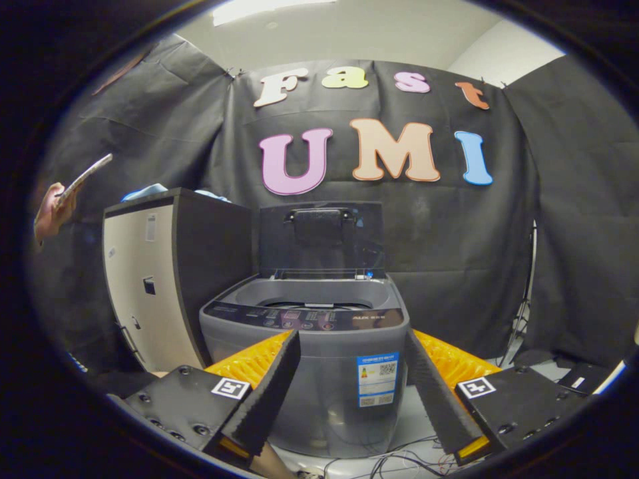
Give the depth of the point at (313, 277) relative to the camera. Roughly 58.4 centimetres
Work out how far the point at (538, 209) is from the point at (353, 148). Roughly 89.6 centimetres
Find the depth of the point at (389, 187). Roughly 72.0 centimetres
